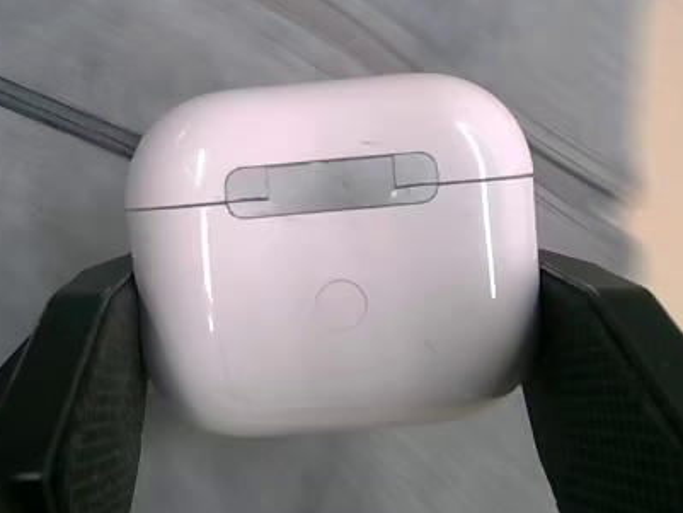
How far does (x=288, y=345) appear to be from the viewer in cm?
8.3

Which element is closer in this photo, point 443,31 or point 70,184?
point 70,184

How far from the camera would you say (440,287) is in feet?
0.28

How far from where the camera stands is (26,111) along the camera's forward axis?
0.11 meters

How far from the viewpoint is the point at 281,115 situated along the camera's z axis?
8.5cm

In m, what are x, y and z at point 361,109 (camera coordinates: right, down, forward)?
(0.003, -0.019, 0.086)

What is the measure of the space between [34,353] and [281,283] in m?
0.03

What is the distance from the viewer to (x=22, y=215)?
10.9 centimetres

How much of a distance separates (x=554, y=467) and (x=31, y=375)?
6.2 centimetres

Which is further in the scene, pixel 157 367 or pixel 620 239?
pixel 620 239

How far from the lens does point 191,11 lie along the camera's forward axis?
134mm

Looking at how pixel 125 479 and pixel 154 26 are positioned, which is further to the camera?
pixel 154 26

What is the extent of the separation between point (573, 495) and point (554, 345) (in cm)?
1.7

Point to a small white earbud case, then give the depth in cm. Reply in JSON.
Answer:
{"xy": [334, 251], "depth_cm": 8.3}

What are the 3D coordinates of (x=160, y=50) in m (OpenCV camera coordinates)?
(-0.036, -0.041, 0.128)

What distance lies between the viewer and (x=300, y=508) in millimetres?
119

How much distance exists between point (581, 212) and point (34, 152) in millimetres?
128

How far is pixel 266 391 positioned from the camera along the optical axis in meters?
0.08
